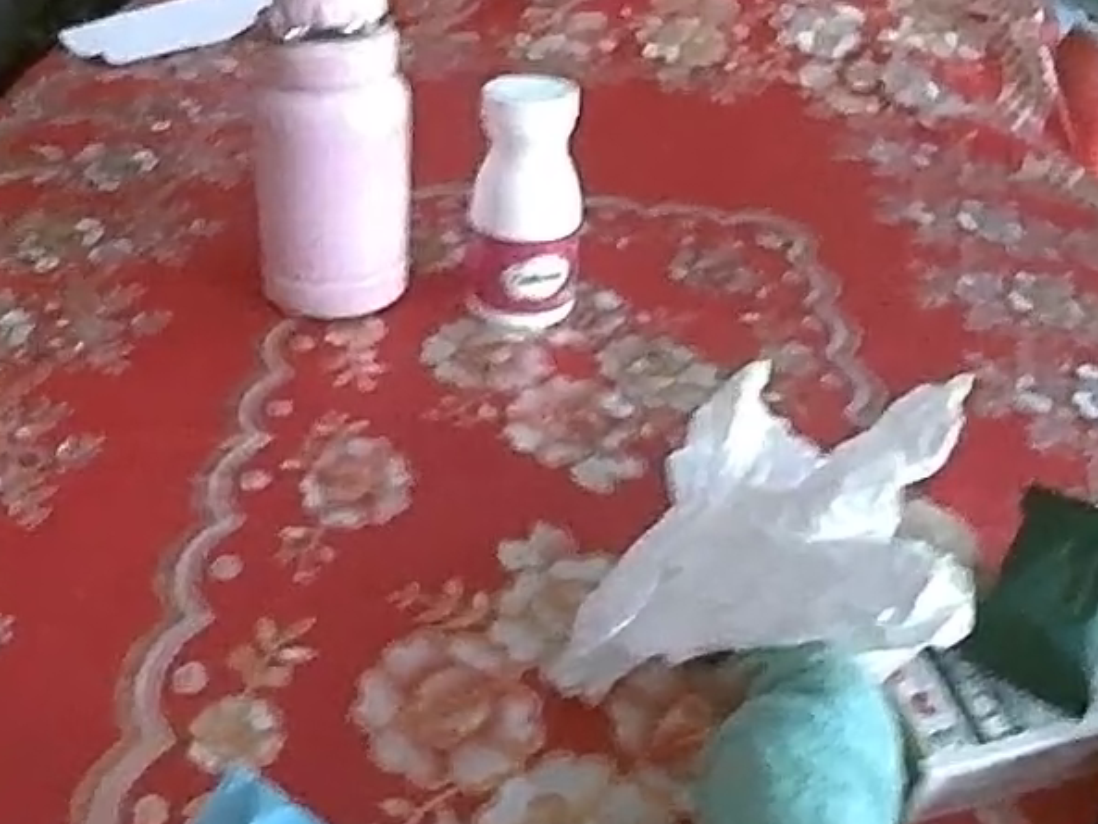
In an unmirrored copy of the camera image, which side of the teal cloth roll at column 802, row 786 would the white bottle at column 524, row 208 appear on: left or right? -> Left
Suppose the teal cloth roll gets packed so it sits right over the white bottle at column 524, row 208. In the photo, does the teal cloth roll move right or left? -> Left
If the camera faces along -z, as in OpenGL, which would have the smaller z coordinate, the teal cloth roll or the white bottle at column 524, row 208? -> The white bottle
If you slide a card upward over the picture from the bottom, which of the teal cloth roll or the white bottle at column 524, row 208 disappears sooner? -> The teal cloth roll
